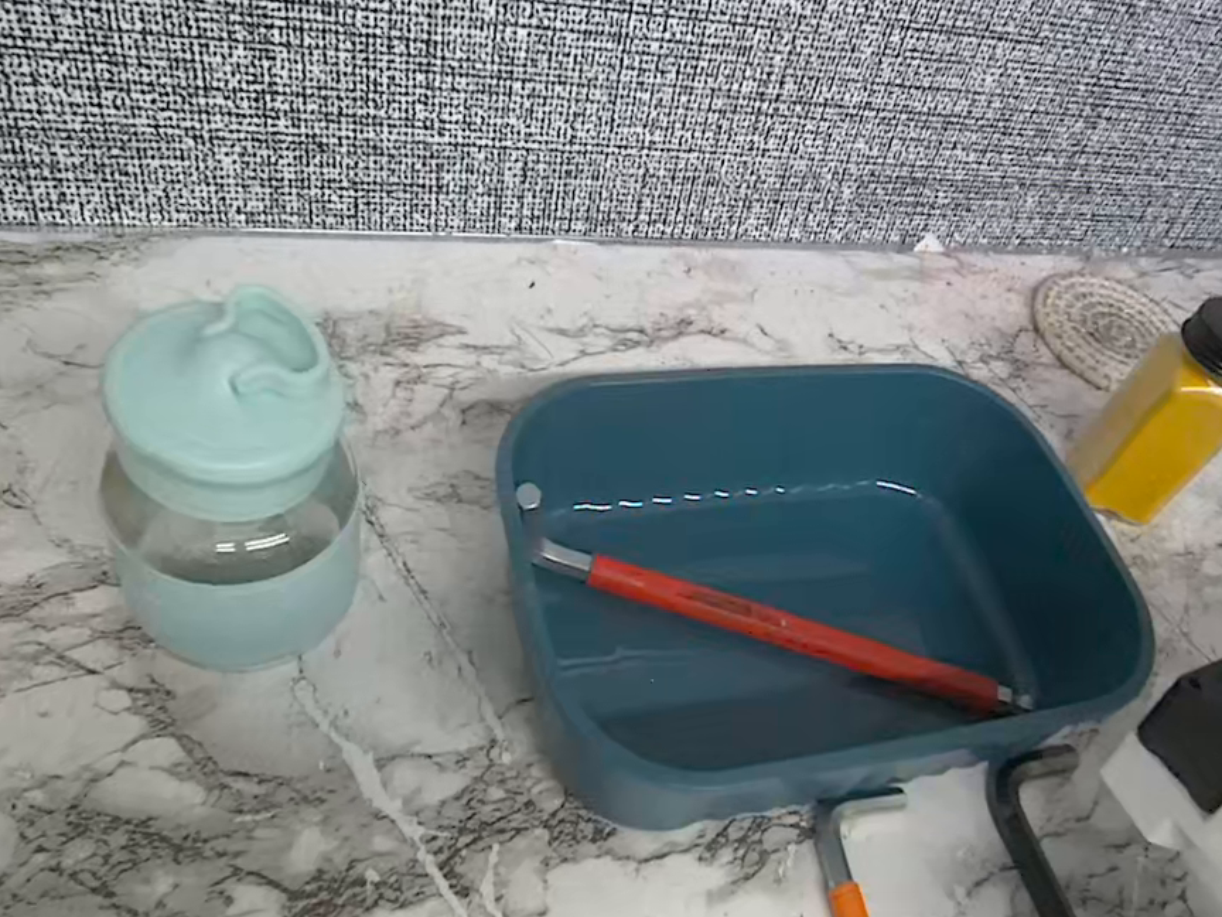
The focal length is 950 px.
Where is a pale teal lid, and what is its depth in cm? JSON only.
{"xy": [224, 389], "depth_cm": 26.9}
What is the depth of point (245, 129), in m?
0.46
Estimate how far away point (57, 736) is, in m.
0.31
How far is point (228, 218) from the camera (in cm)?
48.5
